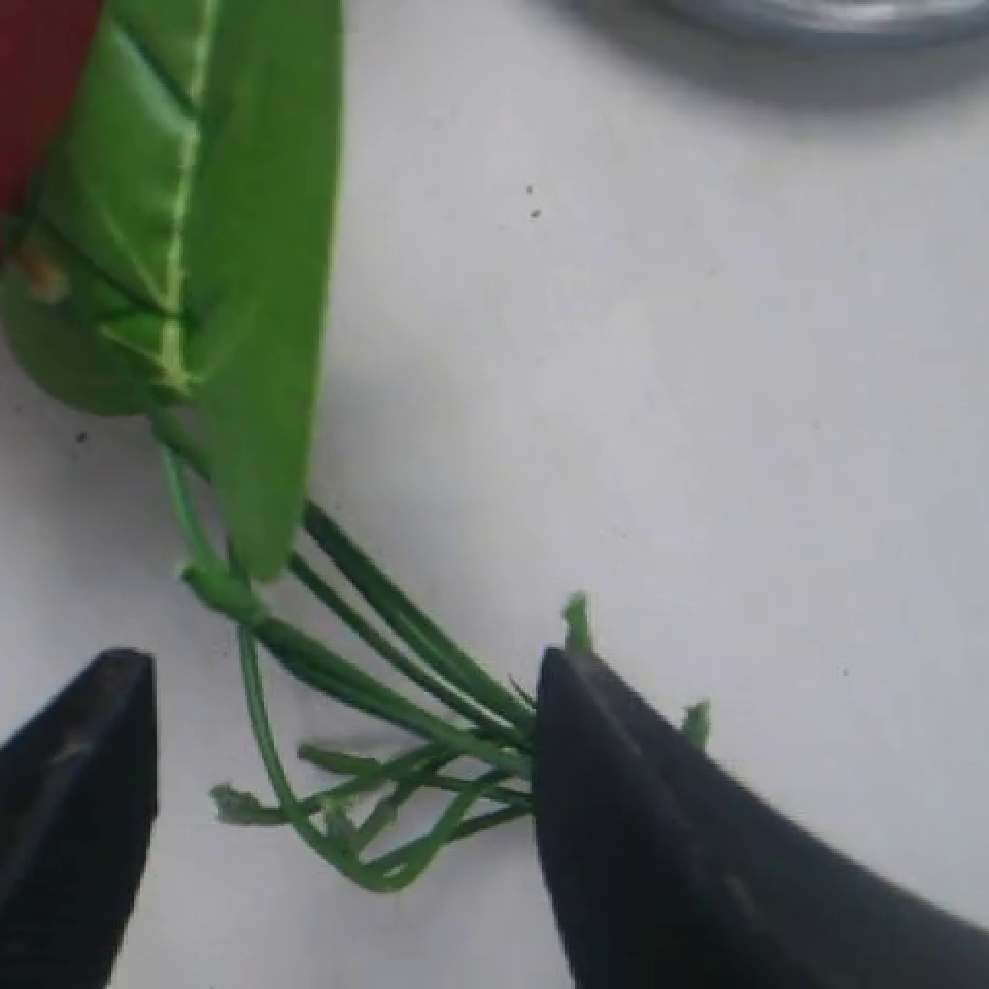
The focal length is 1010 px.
fingertips to the flower located at [194, 310] - 5.2cm
